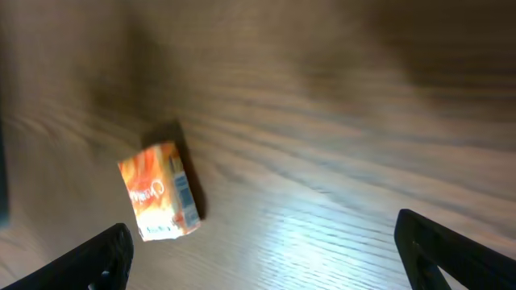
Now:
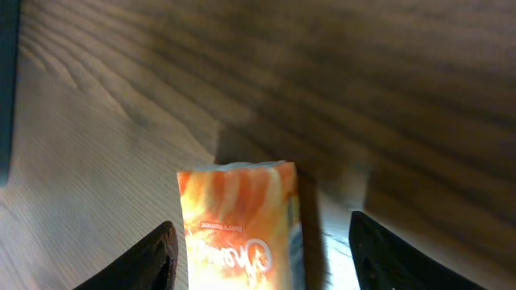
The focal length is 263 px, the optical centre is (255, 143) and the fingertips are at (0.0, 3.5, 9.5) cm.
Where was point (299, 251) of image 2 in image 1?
[185, 185]
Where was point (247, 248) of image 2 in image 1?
[152, 186]
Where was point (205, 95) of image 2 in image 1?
[129, 121]
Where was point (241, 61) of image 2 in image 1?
[142, 98]
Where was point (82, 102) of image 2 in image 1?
[58, 145]
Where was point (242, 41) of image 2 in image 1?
[140, 88]
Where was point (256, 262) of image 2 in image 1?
[158, 191]
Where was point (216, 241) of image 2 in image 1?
[140, 188]
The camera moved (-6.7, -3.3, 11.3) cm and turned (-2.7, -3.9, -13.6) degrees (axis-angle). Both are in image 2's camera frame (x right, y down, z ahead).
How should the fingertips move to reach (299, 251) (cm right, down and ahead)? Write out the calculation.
Match in image 1: (185, 185)
Lens distortion: small
Corrected for the turn = (185, 185) rotated by (2.7, 3.9, 13.6) degrees = (198, 157)
Shift in x = 198 − 299 = -101 px
Pixels from centre = 198 − 255 = -57 px
Depth = (focal length × move right − pixels from centre × move ahead) / shift = (263 × (-6.7) − (-57) × 11.3) / (-101) = (-1762.1 − (-644.1)) / (-101) = -1118 / (-101) = 11.1 cm
Right of the camera = (x − centre x) × depth / focal length = (299 − 255) × 11.1 / 263 = 1.9 cm
Down from the camera = (y − centre y) × depth / focal length = (251 − 143) × 11.1 / 263 = 4.6 cm
From the fingertips = (right, down, depth) − fingertips = (1.9, 4.6, 11.1) − (0.0, 3.5, 9.5) = (1.9, 1.1, 1.6) cm
Between the fingers? maybe
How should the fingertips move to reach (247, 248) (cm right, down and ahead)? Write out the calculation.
Match in image 1: (152, 186)
Lens distortion: small
Corrected for the turn = (152, 186) rotated by (2.7, 3.9, 13.6) degrees = (167, 150)
Shift in y = 150 − 248 = -98 px
Pixels from centre = 150 − 143 = 7 px
Depth = (focal length × move down − pixels from centre × move ahead) / shift = (263 × (-3.3) − 7 × 11.3) / (-98) = (-867.9 − 79.1) / (-98) = -947 / (-98) = 9.7 cm
Right of the camera = (x − centre x) × depth / focal length = (247 − 255) × 9.7 / 263 = -0.3 cm
Down from the camera = (y − centre y) × depth / focal length = (248 − 143) × 9.7 / 263 = 3.9 cm
From the fingertips = (right, down, depth) − fingertips = (-0.3, 3.9, 9.7) − (0.0, 3.5, 9.5) = (-0.3, 0.4, 0.2) cm
Between the fingers? yes
